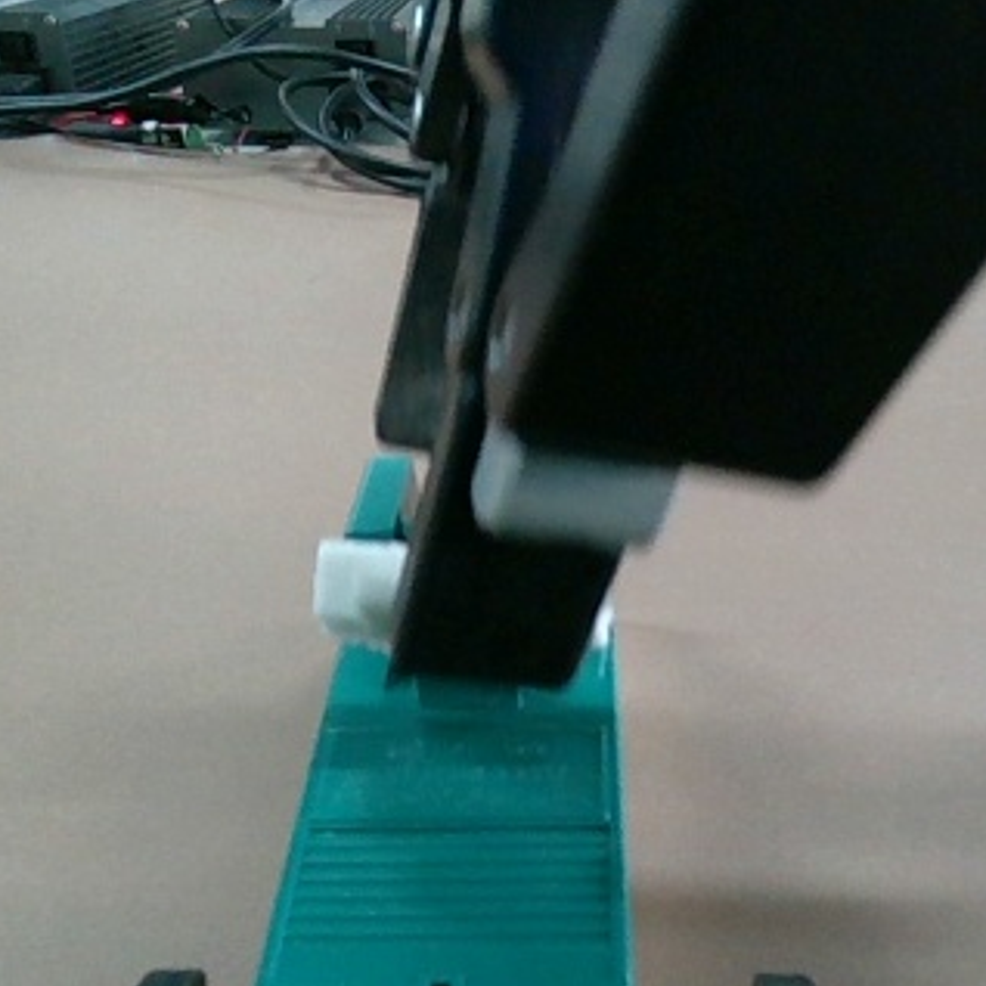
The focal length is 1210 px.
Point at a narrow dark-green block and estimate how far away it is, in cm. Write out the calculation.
Location: (451, 863)
Edge pixels: (279, 901), (623, 889)
Size in the image = √((623 - 279)² + (901 - 889)²) = 344 px
Actual size ≈ 4.1 cm
Depth = focal length · actual size / size in the image = 1210 · 4.1 / 344 = 14.4 cm
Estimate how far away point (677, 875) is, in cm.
18.8
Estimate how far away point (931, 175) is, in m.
0.09
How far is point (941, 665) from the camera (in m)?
0.23
